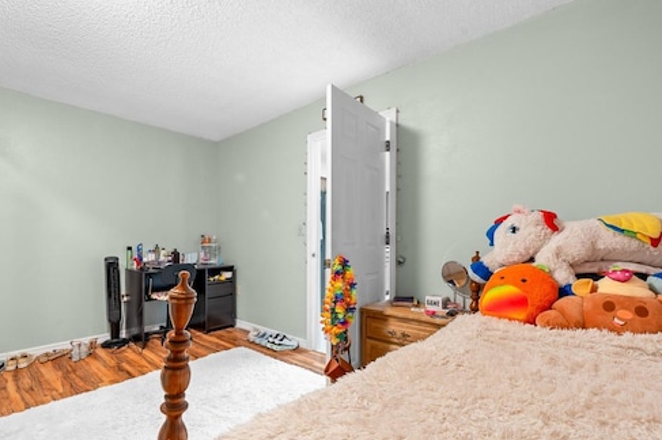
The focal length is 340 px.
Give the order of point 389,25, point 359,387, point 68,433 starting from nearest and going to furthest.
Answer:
point 359,387 → point 68,433 → point 389,25

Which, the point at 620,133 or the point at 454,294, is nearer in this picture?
the point at 620,133

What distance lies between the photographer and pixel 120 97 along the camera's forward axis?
3.32 metres

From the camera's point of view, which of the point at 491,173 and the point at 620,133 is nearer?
the point at 620,133

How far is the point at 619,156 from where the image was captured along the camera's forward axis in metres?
1.98

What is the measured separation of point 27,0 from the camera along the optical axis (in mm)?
2060

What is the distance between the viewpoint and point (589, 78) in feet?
6.90

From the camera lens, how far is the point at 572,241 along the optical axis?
1.68 meters

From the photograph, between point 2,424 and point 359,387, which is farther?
point 2,424

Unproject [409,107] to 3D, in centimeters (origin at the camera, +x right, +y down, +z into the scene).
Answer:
(62, -87, 282)

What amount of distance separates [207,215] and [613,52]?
421 cm

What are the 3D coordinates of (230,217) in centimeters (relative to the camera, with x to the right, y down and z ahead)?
(-134, 0, 449)

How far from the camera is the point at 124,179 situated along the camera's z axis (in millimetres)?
3814

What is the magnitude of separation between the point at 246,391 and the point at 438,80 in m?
2.72

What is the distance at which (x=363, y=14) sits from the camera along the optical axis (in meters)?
2.24

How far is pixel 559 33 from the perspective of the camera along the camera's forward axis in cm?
222

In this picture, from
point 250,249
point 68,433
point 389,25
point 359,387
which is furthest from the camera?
point 250,249

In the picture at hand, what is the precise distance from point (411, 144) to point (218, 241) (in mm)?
2993

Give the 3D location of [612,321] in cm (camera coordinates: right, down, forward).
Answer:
(112, 41, 137)

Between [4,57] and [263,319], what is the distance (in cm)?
323

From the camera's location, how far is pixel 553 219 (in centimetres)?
188

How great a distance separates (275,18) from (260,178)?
2.06m

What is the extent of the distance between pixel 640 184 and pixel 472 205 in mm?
867
